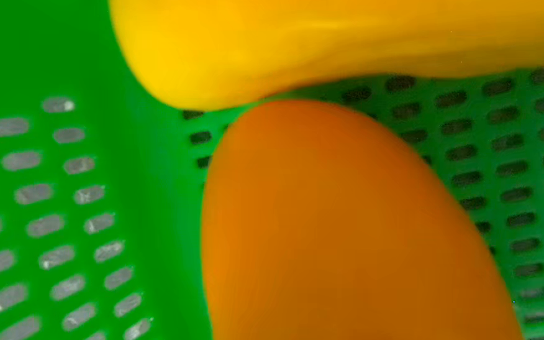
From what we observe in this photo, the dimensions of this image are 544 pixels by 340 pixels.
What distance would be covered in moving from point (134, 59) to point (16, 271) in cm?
5.5

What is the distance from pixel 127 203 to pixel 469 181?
0.09 m

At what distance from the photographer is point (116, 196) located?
12.4cm

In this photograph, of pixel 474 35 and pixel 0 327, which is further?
pixel 0 327

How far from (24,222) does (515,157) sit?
113mm

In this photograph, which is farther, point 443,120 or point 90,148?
point 90,148

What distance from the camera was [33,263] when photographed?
0.11 meters

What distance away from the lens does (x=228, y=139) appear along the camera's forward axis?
0.08m

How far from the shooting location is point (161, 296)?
0.13 meters

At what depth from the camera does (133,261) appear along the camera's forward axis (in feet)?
0.41

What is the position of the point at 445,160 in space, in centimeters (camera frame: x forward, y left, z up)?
(9.9, -4.4, 0.2)

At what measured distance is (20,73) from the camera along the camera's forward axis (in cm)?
10.4

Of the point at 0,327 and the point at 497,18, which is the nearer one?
the point at 497,18

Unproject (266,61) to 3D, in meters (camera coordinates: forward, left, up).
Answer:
(0.067, 0.000, 0.016)

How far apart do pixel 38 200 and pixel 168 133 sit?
3.2 cm

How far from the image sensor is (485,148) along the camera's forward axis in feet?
0.31

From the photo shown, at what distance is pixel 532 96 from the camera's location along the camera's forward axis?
3.51 inches

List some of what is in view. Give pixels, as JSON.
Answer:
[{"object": "oblong orange mango", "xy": [362, 315]}]
